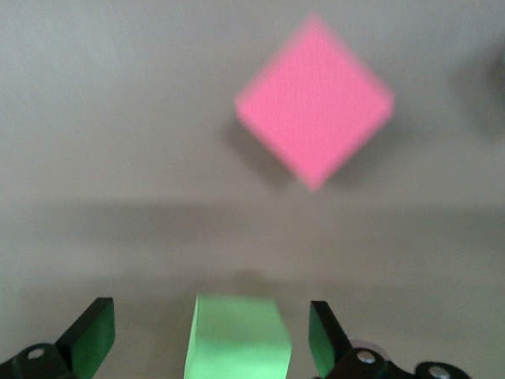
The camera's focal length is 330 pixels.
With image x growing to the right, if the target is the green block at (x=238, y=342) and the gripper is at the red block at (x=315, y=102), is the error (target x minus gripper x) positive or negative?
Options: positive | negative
negative
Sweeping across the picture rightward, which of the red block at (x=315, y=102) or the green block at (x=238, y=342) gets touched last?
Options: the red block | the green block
the red block
